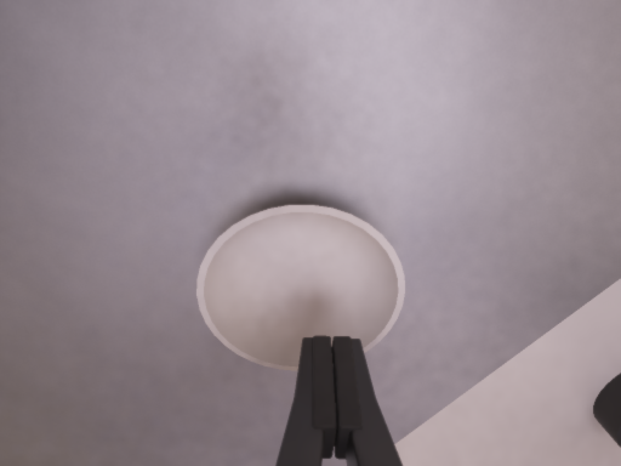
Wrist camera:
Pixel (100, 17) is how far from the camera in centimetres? approximately 10.3 centimeters
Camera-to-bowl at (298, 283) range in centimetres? approximately 15.1 centimeters
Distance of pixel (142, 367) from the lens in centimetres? approximately 18.1 centimeters
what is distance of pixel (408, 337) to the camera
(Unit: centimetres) approximately 17.7 centimeters
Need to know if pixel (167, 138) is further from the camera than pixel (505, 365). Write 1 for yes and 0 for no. 0
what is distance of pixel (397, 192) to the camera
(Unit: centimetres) approximately 13.5 centimeters
